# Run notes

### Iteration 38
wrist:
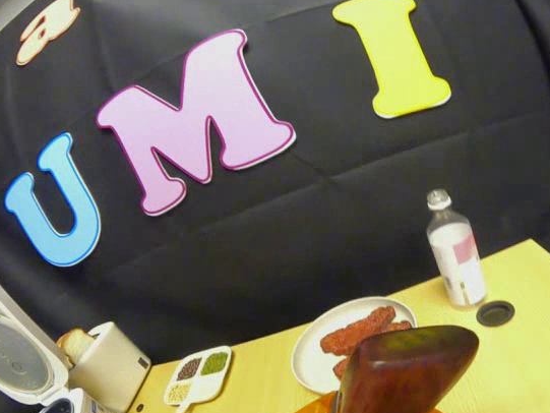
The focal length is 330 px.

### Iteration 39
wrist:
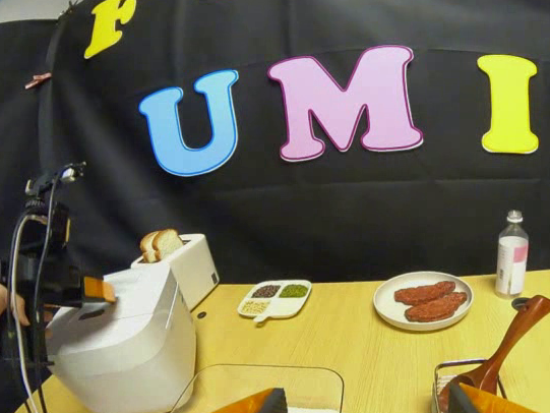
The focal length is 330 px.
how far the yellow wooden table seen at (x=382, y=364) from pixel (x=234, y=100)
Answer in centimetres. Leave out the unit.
78
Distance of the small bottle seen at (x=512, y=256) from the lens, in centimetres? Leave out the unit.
49
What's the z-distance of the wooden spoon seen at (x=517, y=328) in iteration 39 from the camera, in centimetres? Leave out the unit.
24
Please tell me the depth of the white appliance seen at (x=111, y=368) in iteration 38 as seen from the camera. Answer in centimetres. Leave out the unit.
59
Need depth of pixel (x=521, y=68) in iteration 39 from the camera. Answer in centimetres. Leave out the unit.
60
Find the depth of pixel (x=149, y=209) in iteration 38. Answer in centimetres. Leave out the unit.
67
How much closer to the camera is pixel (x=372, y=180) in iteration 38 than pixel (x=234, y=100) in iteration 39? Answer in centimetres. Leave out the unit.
24
